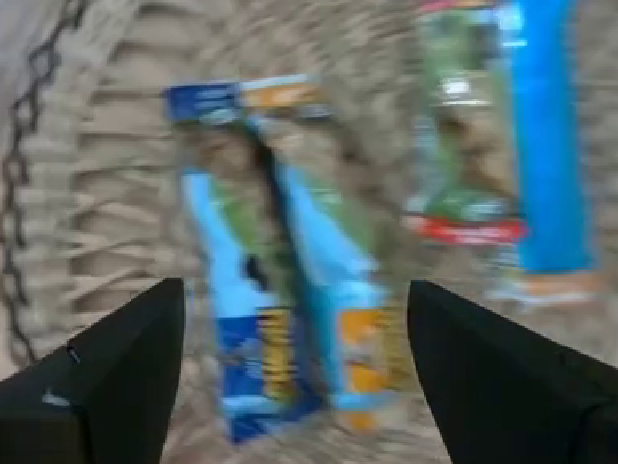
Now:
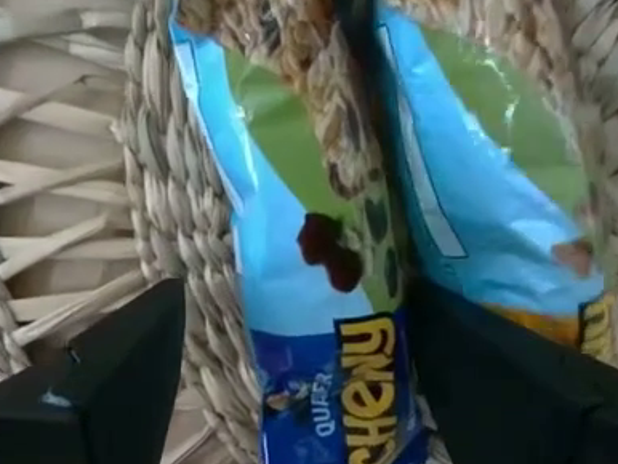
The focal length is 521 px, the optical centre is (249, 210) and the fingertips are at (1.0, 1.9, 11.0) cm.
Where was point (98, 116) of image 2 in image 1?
[137, 210]
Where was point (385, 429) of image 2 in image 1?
[289, 372]
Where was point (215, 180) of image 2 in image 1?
[196, 246]
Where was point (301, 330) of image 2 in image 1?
[239, 314]
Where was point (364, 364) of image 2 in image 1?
[272, 333]
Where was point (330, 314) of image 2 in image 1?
[253, 304]
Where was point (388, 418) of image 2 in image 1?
[291, 366]
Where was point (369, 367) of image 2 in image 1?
[275, 335]
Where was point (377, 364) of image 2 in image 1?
[280, 333]
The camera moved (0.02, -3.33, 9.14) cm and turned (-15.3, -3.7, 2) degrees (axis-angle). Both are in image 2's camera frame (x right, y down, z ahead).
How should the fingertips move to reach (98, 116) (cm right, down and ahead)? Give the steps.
In image 1: (137, 210)
Lens distortion: small
Corrected for the turn = (137, 210) rotated by (15.3, 3.7, -2) degrees = (166, 72)
Parallax in x = 166 - 98 = 68 px
Pixels from centre = 166 - 249 = -83 px
Depth = (focal length * move right - pixels from centre * move ahead) / parallax = (521 * 0.02 - (-83) * 9.14) / 68 = (10.42 - (-758.62)) / 68 = 769.04 / 68 = 11.3 cm
Right of the camera = (x - centre x) * depth / focal length = (98 - 249) * 11.3 / 521 = -3.3 cm
Down from the camera = (y - centre y) * depth / focal length = (116 - 210) * 11.3 / 521 = -2.0 cm
Offset = (right, down, depth) - fingertips = (-3.3, -2.0, 11.3) - (1.0, 1.9, 11.0) = (-4.3, -3.9, 0.3) cm
Is that point where the fingertips would close? no
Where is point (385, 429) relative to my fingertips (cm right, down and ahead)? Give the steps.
In image 1: (289, 372)
Lens distortion: small
Corrected for the turn = (289, 372) rotated by (15.3, 3.7, -2) degrees = (324, 227)
Parallax in y = 227 - 429 = -202 px
Pixels from centre = 227 - 210 = 17 px
Depth = (focal length * move down - pixels from centre * move ahead) / parallax = (521 * (-3.33) - 17 * 9.14) / (-202) = (-1734.93 - 155.38) / (-202) = -1890.31 / (-202) = 9.4 cm
Right of the camera = (x - centre x) * depth / focal length = (385 - 249) * 9.4 / 521 = 2.5 cm
Down from the camera = (y - centre y) * depth / focal length = (429 - 210) * 9.4 / 521 = 4.0 cm
Offset = (right, down, depth) - fingertips = (2.5, 4.0, 9.4) - (1.0, 1.9, 11.0) = (1.5, 2.1, -1.6) cm
Is that point where the fingertips would close? maybe
